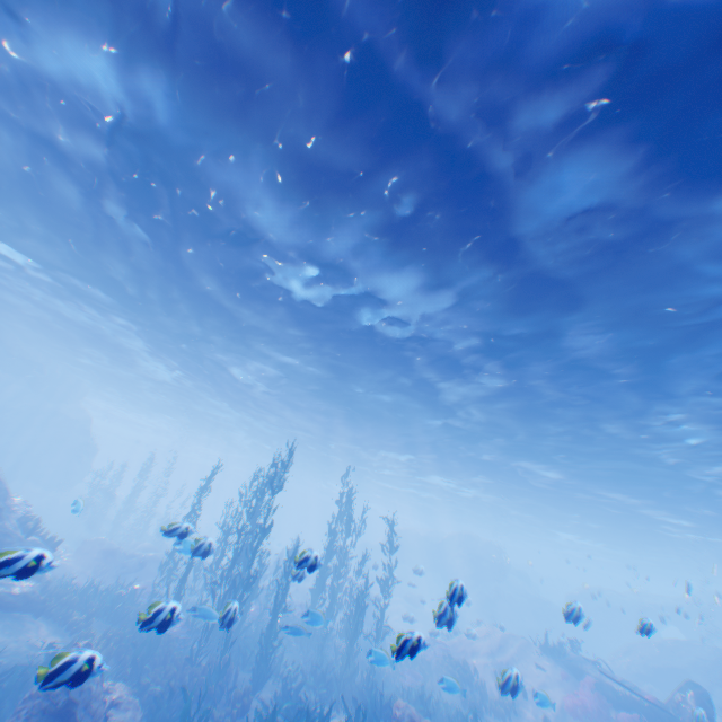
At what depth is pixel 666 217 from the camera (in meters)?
7.20

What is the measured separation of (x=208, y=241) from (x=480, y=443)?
1831 cm

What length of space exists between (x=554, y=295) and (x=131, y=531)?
4039 centimetres

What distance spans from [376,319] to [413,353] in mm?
2437

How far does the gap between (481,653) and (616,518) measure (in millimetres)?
18135

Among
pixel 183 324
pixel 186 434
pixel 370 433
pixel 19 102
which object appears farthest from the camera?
pixel 186 434

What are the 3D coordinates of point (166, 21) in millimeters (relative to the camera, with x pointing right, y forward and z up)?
(-3472, 6441, 6049)

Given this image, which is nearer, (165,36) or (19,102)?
(165,36)

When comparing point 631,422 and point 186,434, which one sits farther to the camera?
point 186,434

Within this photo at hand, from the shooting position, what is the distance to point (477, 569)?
38.4m

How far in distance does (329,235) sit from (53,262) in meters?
13.6

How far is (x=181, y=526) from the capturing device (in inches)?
315

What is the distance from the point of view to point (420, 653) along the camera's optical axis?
20.6m

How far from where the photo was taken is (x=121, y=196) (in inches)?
425

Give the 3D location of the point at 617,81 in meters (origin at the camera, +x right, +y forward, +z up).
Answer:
(3.97, 5.58, 4.31)

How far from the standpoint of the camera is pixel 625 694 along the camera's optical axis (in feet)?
50.0

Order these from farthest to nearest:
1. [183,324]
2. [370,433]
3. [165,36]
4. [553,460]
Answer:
[370,433] → [553,460] → [183,324] → [165,36]

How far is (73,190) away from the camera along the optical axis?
11.1m

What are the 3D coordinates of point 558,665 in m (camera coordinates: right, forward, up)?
(10.09, 18.41, -15.50)

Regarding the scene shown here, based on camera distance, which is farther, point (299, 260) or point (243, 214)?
point (299, 260)

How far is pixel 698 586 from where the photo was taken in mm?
51531

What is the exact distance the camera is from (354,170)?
806cm

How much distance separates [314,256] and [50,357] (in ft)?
105
